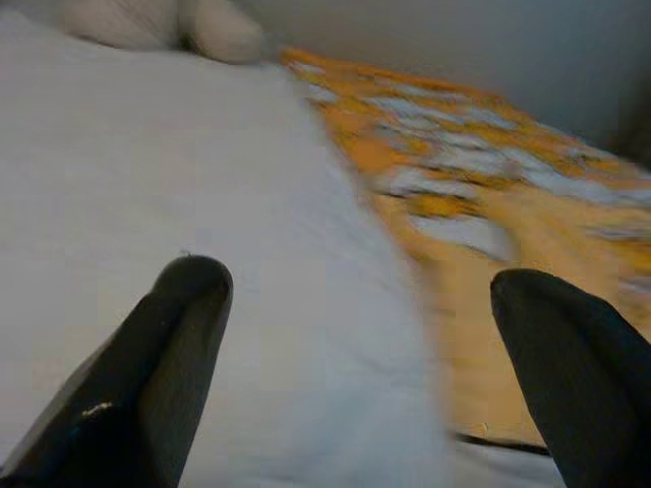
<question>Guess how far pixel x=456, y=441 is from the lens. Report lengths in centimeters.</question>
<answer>The camera is 28.2cm from pixel x=456, y=441.</answer>
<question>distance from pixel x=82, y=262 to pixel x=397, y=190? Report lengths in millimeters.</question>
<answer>Close to 379mm.</answer>
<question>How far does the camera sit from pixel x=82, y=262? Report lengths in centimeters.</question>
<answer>That's 33.6cm.</answer>
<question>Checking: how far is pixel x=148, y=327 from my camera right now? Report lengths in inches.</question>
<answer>Close to 2.7in.</answer>
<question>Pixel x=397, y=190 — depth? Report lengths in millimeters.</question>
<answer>Its depth is about 560mm.</answer>
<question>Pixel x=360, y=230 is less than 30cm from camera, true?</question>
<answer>No.</answer>
